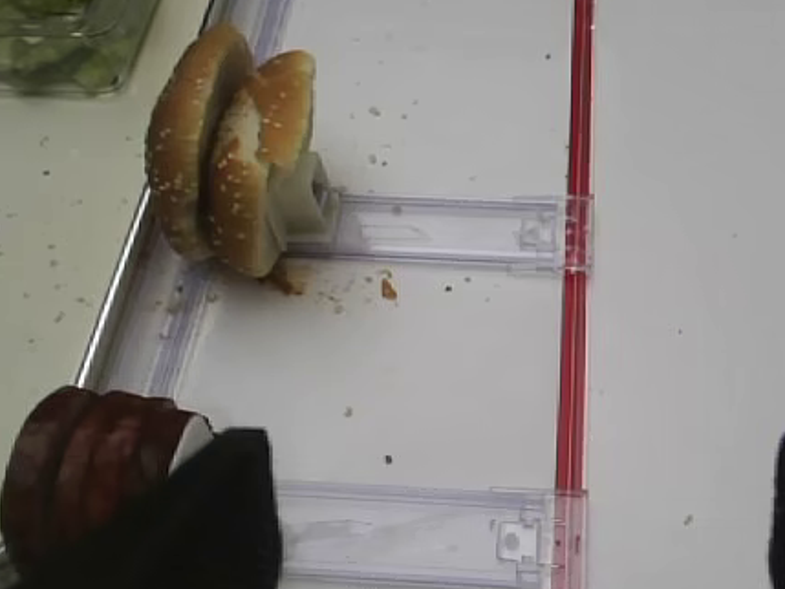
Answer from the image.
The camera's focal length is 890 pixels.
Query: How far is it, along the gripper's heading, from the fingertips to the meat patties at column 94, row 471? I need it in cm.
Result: 13.1 centimetres
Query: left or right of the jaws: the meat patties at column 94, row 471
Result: left
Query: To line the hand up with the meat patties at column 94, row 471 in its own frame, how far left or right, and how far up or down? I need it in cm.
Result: 13.0 centimetres left, 8.7 centimetres down
